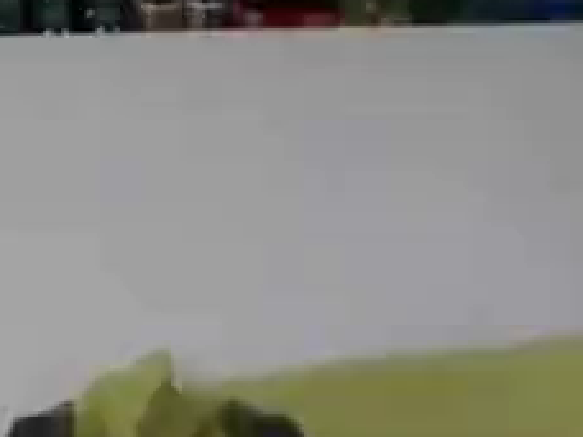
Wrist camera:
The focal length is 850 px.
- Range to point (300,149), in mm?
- 376 mm from the camera.
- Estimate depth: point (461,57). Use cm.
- About 46.9 cm.
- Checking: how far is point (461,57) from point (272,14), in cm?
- That's roughly 77.8 cm.
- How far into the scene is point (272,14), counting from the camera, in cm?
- Close to 121.1 cm.
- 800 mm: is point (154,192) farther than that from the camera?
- no
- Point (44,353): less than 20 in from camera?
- yes
